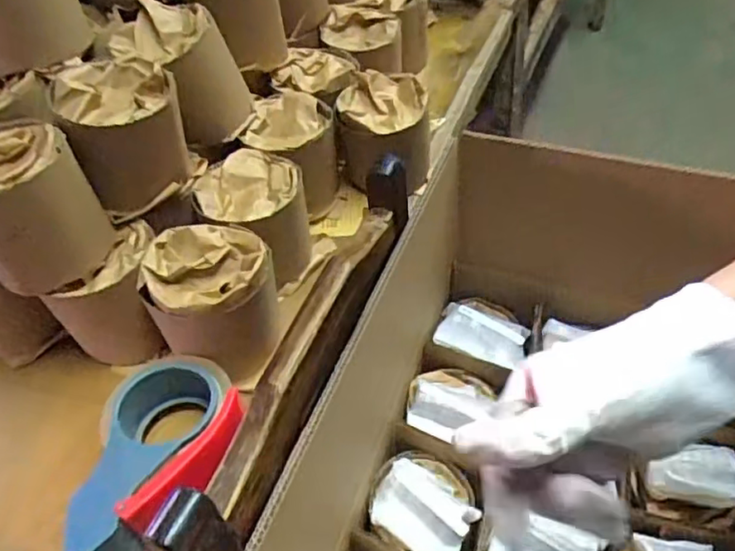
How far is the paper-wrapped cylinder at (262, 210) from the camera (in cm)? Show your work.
Edges: (207, 169), (310, 261)
Physical size ~ 13.5 cm
Apparent size = sqrt((310 - 207)**2 + (261 - 169)**2) = 138 px
Focal length ~ 600 px
Distance from the camera = focal length * physical size / apparent size = 600 * 13.5 / 138 = 58.7 cm
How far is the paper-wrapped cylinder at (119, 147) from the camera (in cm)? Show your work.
Edges: (103, 60), (146, 209)
Physical size ~ 13.7 cm
Apparent size = sqrt((146 - 103)**2 + (209 - 60)**2) = 155 px
Distance from the camera = focal length * physical size / apparent size = 600 * 13.7 / 155 = 53.0 cm
